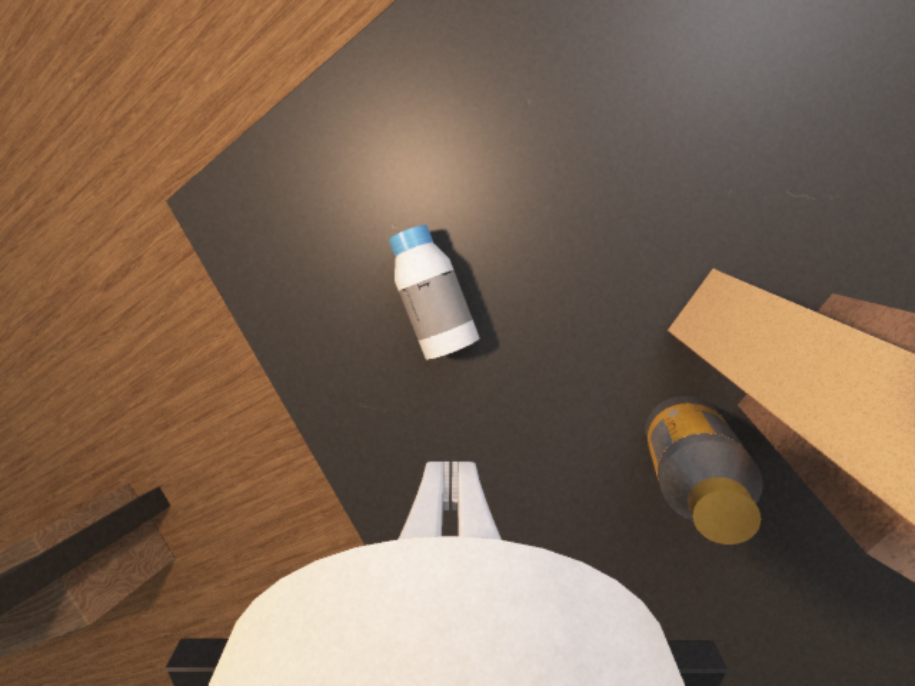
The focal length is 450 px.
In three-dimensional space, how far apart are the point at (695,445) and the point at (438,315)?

17.5 cm

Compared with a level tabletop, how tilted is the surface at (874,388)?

71°

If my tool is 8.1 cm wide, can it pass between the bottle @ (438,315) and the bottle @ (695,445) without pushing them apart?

Yes

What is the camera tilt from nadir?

21°

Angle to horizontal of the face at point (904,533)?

0°

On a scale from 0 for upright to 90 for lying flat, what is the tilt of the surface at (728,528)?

90°

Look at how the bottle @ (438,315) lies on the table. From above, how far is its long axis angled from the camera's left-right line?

68°

